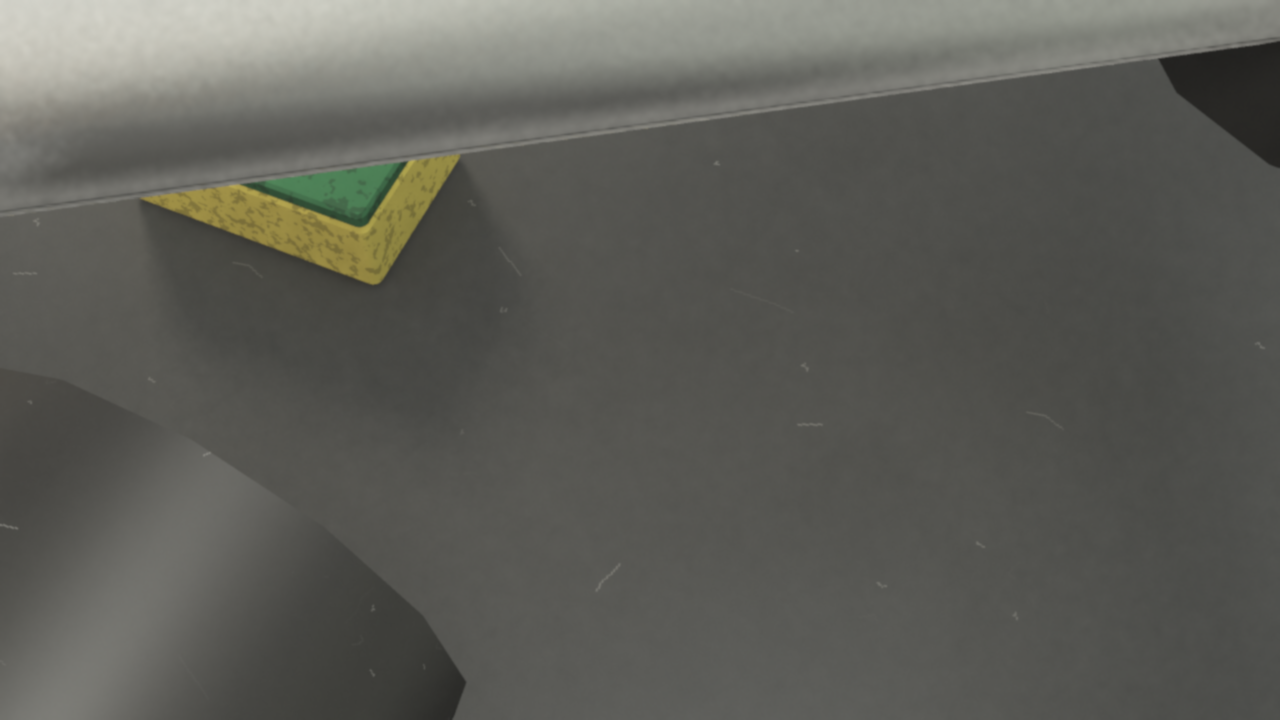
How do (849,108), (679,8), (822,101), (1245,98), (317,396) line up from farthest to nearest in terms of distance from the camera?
(849,108)
(317,396)
(1245,98)
(822,101)
(679,8)

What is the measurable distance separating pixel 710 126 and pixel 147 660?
35.2 cm

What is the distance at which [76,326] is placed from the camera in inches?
18.85

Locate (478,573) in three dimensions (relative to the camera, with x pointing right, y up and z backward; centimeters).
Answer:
(-4.4, -5.8, -43.6)

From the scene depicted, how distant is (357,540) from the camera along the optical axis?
0.442 meters

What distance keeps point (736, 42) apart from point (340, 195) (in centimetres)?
28.3

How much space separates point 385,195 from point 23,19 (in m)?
0.303

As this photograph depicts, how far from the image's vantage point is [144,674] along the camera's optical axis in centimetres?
19.6

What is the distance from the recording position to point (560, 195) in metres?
0.505

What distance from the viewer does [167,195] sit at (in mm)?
492

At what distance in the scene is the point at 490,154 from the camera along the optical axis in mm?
513

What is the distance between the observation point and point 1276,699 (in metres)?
0.417

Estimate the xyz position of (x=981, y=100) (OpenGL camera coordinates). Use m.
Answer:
(0.111, 0.085, -0.525)

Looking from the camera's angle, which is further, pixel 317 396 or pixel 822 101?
pixel 317 396

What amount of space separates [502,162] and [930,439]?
16.2 centimetres

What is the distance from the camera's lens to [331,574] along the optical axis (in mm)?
211

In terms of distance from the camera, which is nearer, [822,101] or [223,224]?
[822,101]

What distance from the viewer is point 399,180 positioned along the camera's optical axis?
47.2 cm

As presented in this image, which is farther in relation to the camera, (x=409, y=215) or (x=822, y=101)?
(x=409, y=215)

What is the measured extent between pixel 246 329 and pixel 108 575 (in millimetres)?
287

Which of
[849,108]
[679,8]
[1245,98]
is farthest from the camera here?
[849,108]

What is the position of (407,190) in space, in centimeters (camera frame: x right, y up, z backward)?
(-6.9, 5.1, -48.0)

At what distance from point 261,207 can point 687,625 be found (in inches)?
6.92
